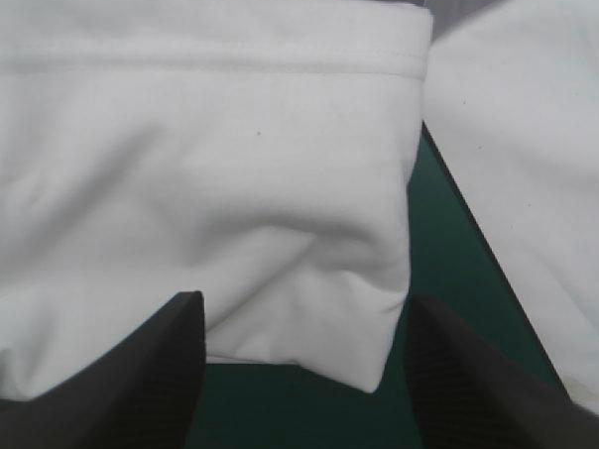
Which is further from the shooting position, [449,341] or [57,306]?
[57,306]

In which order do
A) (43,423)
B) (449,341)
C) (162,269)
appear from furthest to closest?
(162,269), (449,341), (43,423)

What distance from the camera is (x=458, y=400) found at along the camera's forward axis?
0.294 ft

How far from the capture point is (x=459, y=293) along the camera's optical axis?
216 mm

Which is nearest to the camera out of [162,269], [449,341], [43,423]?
[43,423]

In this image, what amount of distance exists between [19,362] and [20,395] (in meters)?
0.02

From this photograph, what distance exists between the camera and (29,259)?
0.20 metres

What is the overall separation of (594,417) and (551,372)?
0.583 ft

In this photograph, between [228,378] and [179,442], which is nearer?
[179,442]

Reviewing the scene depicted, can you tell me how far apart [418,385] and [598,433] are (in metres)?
0.05

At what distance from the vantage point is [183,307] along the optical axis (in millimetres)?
108

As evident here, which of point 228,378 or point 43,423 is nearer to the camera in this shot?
point 43,423

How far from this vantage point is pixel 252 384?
8.81 inches

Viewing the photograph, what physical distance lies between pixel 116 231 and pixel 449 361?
149mm

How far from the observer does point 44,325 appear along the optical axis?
0.666 ft

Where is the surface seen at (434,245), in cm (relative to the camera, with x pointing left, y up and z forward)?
(-5.8, -0.9, 21.0)

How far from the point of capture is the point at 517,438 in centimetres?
6.6

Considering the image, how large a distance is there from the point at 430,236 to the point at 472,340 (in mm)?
116

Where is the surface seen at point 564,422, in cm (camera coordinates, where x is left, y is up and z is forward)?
(-3.7, -2.8, 7.0)

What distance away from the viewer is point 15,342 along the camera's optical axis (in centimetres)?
20.3

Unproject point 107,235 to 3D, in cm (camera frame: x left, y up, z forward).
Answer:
(7.8, -0.4, 20.0)

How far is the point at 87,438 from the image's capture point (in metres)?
0.06
